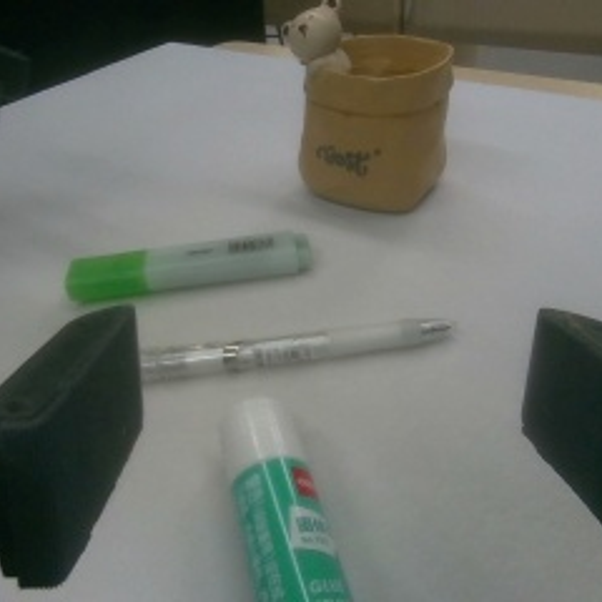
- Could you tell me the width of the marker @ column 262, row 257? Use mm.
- Approximately 20 mm.
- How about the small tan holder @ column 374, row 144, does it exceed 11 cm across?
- nope
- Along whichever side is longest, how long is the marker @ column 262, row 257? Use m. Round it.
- It measures roughly 0.12 m.
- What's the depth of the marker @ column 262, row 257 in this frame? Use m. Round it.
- Somewhere near 0.27 m.
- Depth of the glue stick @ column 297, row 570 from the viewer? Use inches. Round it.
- The glue stick @ column 297, row 570 sits about 5 in away.
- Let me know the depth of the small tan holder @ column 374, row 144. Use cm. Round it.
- Its depth is about 29 cm.
